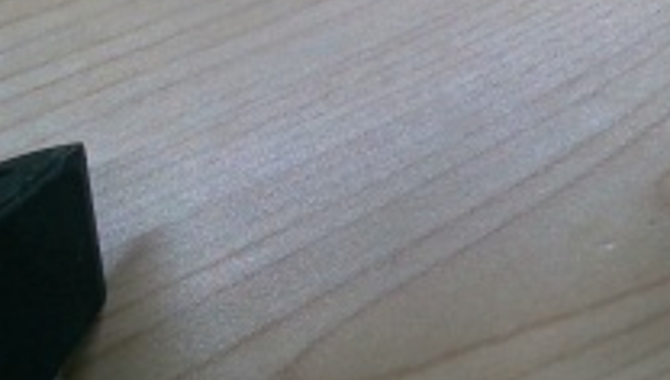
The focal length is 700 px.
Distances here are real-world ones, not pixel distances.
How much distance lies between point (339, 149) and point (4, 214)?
0.050 meters

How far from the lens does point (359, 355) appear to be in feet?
0.314

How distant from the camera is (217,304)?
0.099m

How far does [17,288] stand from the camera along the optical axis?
74 millimetres

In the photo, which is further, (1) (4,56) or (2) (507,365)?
(1) (4,56)

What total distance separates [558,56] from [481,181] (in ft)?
0.086

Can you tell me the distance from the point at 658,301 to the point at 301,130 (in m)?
0.057

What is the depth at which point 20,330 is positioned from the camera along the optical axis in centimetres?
7.5

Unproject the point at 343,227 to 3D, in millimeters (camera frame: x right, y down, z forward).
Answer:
(1, 5, 102)

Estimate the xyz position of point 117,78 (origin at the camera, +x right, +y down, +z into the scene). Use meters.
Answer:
(-0.035, -0.018, 0.113)

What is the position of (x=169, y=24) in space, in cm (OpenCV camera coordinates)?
(-2.8, -2.8, 11.6)

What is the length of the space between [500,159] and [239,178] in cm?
3.9

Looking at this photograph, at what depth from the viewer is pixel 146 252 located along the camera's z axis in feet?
0.335

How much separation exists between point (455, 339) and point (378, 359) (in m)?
0.011

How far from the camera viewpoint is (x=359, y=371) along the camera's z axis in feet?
0.312

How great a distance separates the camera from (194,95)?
0.365ft

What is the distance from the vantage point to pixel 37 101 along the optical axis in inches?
4.40

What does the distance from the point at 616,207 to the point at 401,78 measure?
0.125ft

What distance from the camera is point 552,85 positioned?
0.109 meters
